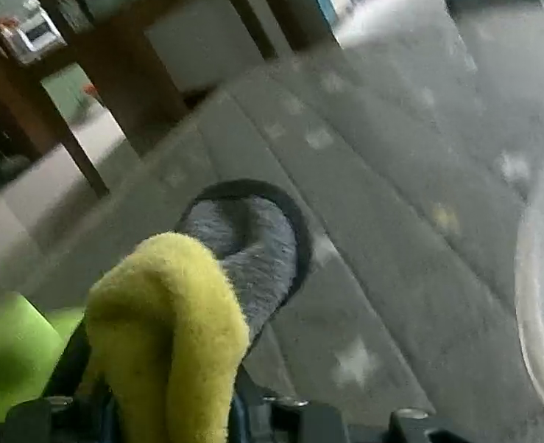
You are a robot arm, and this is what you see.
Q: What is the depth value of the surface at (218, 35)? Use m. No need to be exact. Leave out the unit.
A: 2.43
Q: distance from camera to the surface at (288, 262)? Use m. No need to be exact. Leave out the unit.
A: 0.14
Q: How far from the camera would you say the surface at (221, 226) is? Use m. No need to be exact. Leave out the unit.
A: 0.14
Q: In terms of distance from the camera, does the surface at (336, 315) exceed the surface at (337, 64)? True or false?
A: False
